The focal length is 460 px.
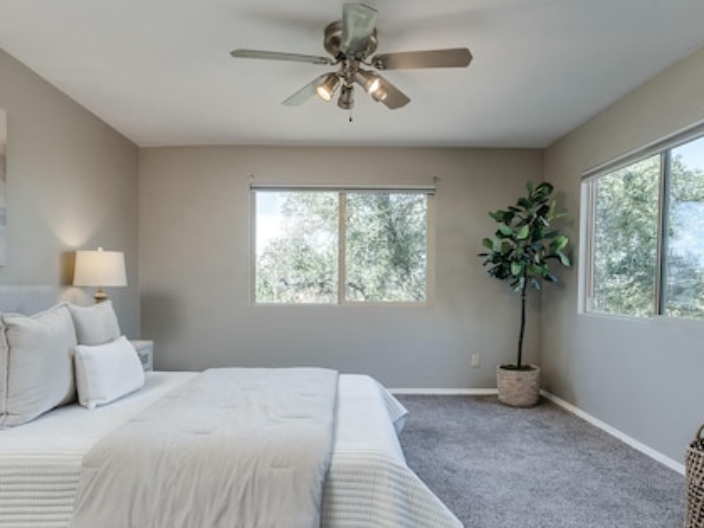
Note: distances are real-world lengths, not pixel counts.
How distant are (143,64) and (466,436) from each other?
10.7 ft

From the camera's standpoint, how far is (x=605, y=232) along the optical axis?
146 inches

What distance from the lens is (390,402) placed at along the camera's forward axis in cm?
269

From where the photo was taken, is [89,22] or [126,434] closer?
[126,434]

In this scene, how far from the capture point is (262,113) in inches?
145

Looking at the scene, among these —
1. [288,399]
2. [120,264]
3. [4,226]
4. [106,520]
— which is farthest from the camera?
[120,264]

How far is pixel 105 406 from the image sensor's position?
2.12m

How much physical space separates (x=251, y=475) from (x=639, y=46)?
9.68 ft

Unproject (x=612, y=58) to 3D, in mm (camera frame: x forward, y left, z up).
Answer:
(2751, -1534, 1204)

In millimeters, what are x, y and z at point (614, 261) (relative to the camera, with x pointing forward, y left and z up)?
(3565, -2054, 10)

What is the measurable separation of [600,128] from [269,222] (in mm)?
3027

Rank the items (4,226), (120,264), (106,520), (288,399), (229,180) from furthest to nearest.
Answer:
(229,180) > (120,264) > (4,226) > (288,399) > (106,520)

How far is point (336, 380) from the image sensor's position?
8.48 ft

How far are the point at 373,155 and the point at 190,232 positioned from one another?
1971 millimetres

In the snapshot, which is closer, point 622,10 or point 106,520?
point 106,520

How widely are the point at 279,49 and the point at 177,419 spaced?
2.10 m

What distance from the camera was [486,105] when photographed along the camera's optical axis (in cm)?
347

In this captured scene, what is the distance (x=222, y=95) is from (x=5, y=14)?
4.09ft

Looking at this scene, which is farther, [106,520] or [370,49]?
[370,49]

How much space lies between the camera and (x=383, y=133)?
13.7 ft

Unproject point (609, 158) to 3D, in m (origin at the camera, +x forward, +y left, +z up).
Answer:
(3.51, -1.95, 0.79)

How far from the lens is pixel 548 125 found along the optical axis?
155 inches

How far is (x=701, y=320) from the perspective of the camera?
2602 mm
